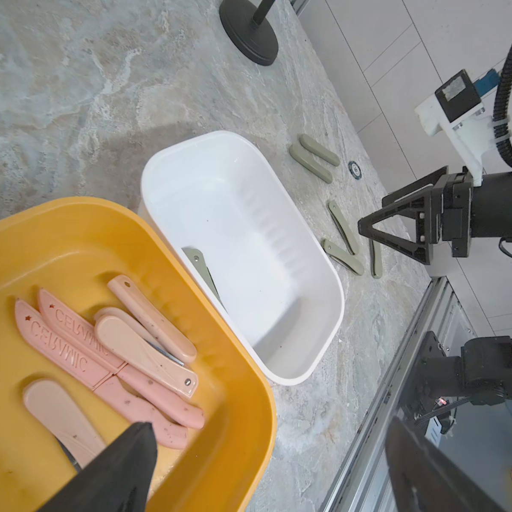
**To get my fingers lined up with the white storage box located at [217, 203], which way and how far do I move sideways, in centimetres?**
left: 7.0

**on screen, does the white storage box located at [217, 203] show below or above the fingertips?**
above

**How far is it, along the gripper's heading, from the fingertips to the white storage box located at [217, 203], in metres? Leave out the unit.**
0.277

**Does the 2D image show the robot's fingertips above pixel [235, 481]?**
yes

